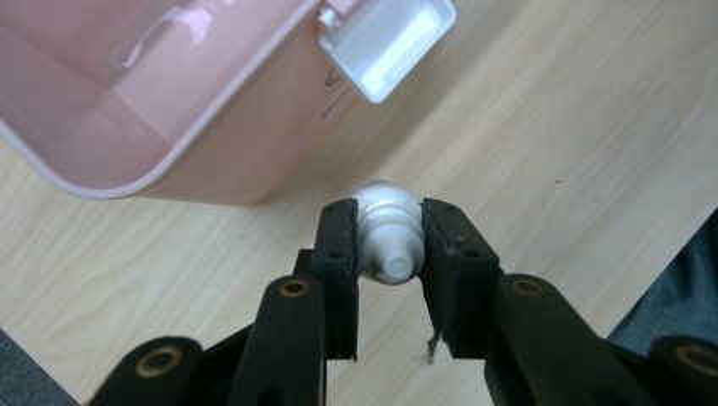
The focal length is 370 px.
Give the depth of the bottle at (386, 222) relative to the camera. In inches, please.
about 3.6 in
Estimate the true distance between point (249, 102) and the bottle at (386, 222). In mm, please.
about 62 mm
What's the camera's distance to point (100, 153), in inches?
about 5.6 in
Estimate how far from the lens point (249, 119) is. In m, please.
about 0.126 m
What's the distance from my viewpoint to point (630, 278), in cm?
about 22.5 cm
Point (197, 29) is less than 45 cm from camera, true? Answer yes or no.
yes
